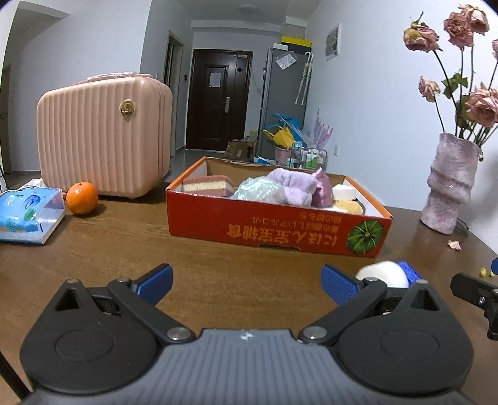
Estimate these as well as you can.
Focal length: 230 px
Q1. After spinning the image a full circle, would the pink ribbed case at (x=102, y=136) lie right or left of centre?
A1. left

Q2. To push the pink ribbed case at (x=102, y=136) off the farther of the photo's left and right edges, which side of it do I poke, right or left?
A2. left

